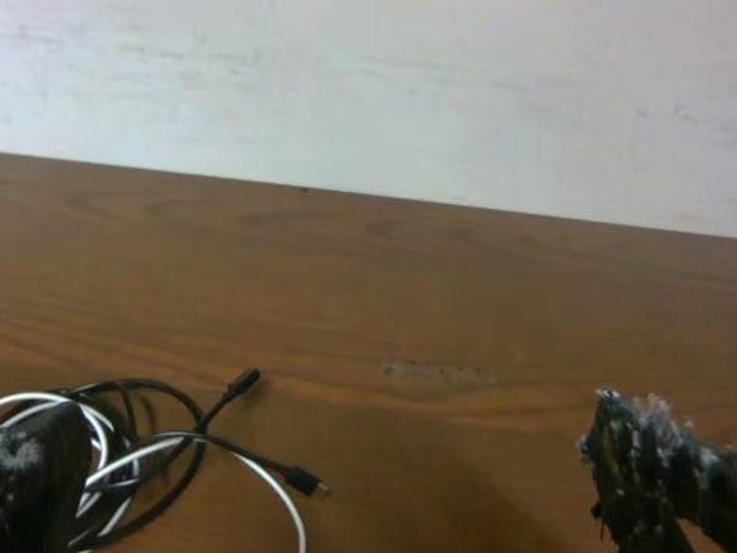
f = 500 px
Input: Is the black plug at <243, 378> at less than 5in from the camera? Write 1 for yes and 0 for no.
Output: 0
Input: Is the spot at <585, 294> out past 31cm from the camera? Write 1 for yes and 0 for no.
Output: 1
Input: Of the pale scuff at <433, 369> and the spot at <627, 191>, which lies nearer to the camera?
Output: the pale scuff at <433, 369>
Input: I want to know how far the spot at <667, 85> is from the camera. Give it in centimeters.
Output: 52.6cm
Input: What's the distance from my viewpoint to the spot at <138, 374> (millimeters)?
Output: 319mm
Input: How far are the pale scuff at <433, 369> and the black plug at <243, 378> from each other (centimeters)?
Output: 13.6cm
